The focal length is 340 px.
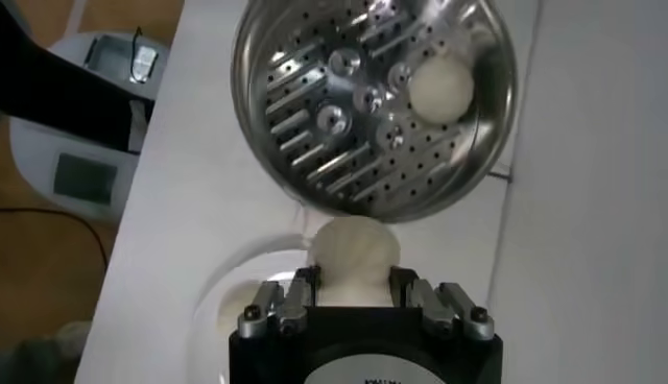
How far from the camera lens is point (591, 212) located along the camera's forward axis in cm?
41.9

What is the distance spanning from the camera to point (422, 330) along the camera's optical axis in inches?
5.70

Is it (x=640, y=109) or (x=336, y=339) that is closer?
(x=336, y=339)

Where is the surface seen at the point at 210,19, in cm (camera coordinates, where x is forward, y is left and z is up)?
(55.7, 21.0, 28.6)

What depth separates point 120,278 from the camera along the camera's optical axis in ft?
1.678

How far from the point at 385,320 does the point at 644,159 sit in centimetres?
38.7

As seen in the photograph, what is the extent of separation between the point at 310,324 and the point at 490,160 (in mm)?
271

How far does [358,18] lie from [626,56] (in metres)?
0.327

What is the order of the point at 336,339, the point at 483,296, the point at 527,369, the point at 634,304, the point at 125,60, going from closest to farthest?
1. the point at 336,339
2. the point at 634,304
3. the point at 527,369
4. the point at 483,296
5. the point at 125,60

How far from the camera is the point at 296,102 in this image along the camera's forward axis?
405 millimetres

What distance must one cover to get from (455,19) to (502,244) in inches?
14.20

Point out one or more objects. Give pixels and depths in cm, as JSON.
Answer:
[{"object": "held baozi", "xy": [353, 256], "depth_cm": 23.1}, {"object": "steamer", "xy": [314, 62], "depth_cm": 41.0}]

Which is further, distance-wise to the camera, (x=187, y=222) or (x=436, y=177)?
(x=187, y=222)

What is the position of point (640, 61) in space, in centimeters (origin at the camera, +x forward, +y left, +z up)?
(39.1, -34.8, 15.3)

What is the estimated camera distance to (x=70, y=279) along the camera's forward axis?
1227mm

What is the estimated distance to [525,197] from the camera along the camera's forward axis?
0.562 m

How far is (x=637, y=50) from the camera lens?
0.398 m

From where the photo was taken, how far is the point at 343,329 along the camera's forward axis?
5.66 inches
